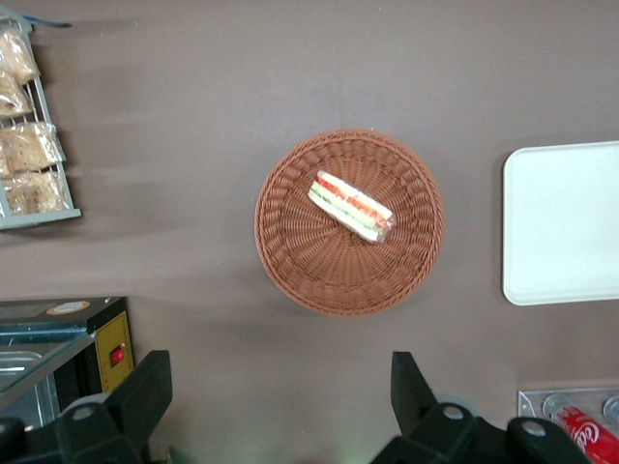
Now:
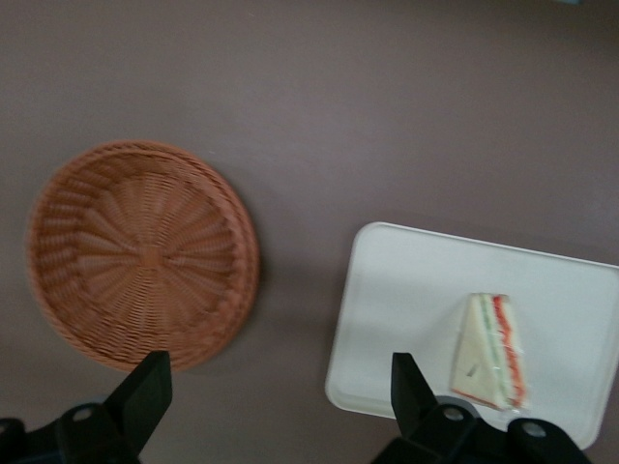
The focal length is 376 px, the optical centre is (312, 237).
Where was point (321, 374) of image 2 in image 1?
[496, 283]
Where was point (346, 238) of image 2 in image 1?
[495, 169]
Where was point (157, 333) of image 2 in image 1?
[360, 285]
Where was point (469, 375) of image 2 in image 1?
out of view
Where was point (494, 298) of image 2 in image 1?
out of view
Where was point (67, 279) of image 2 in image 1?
[284, 259]
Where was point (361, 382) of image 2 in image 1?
[529, 281]
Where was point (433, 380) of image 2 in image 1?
[587, 264]
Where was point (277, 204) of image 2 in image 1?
[434, 156]
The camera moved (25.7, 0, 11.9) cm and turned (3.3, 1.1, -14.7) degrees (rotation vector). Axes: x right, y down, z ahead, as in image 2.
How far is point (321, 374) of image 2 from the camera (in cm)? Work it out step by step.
Match in image 1: (496, 283)
Lens distortion: small
Without the rotation = (496, 283) rotated by (-3.3, -1.1, 14.7) degrees = (469, 349)
Parallax in x = 469 - 321 = 148 px
Pixels from centre = 469 - 312 = 157 px
Depth = (focal length * move right - pixels from centre * move ahead) / parallax = (376 * 25.7 - 157 * 11.9) / 148 = (9663.2 - 1868.3) / 148 = 7794.9 / 148 = 52.7 cm
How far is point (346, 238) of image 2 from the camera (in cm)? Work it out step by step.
Match in image 1: (495, 169)
Lens distortion: small
Without the rotation = (495, 169) rotated by (-3.3, -1.1, 14.7) degrees = (494, 238)
Parallax in x = 494 - 346 = 148 px
Pixels from centre = 494 - 312 = 182 px
Depth = (focal length * move right - pixels from centre * move ahead) / parallax = (376 * 25.7 - 182 * 11.9) / 148 = (9663.2 - 2165.8) / 148 = 7497.4 / 148 = 50.7 cm
